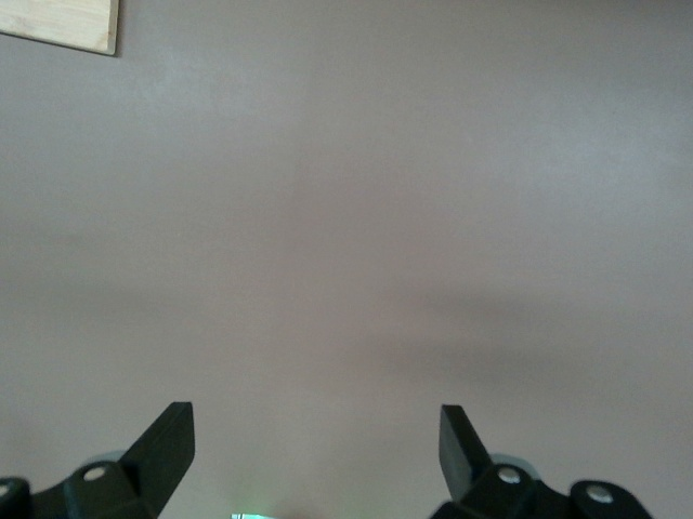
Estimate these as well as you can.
Question: Between point (242, 389) and point (329, 471), what's the distance? [m]
Answer: about 0.184 metres

Question: How far does the camera sit from point (650, 152)? [m]
Answer: about 0.537 metres

Question: So how far away from us is point (95, 56) in this picture? [m]
Answer: about 0.504 metres

Question: Which object lies further away from the lens, point (242, 389) or point (502, 476)?
Answer: point (242, 389)

Question: Could you figure out which of point (473, 478) and point (329, 471) is farther away?
Answer: point (329, 471)

Question: What depth does the camera see point (478, 396) at? [m]
Answer: about 0.603 metres

